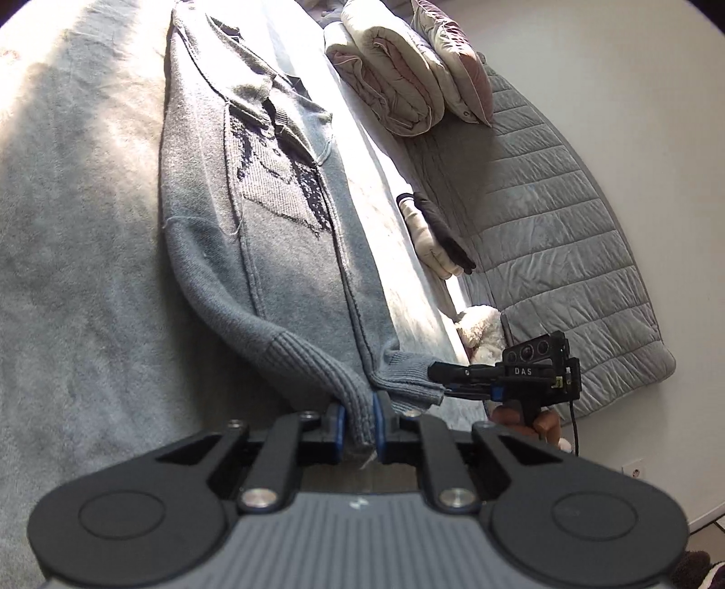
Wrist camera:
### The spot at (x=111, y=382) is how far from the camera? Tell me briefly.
The spot at (x=111, y=382) sits about 11.6 centimetres away.

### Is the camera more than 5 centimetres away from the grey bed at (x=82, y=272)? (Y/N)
Y.

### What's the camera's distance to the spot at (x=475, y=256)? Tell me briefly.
I'd say 103.8 centimetres.

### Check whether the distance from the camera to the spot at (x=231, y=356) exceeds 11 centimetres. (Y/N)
Y.

